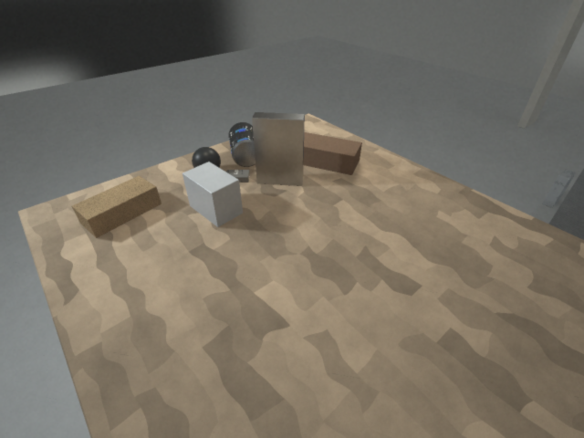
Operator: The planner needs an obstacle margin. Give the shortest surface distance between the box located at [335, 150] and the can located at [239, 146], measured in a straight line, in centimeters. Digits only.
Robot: 4.9
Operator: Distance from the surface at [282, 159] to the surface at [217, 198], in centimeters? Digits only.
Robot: 18.4
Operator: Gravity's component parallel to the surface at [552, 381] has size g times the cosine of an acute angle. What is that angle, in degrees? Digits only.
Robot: 90
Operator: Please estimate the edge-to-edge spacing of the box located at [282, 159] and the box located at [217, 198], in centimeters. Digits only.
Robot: 9.3
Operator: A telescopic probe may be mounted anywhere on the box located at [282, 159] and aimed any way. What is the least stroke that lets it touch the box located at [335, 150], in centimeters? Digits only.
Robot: 6.0
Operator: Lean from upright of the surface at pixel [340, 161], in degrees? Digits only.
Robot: 0
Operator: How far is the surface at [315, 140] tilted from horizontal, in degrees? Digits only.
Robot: 0
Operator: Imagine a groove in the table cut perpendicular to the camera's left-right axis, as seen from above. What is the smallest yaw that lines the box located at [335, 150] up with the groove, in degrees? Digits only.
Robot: 68
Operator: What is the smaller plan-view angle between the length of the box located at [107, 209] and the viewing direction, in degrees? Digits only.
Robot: 40
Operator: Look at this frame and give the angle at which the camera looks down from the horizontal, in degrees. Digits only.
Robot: 39
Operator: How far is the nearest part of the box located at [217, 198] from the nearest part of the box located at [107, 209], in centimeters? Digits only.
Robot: 6.3
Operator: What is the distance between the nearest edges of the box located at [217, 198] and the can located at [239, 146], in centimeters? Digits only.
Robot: 11.0
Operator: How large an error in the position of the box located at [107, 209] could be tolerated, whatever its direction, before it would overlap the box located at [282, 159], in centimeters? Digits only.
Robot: 21.3
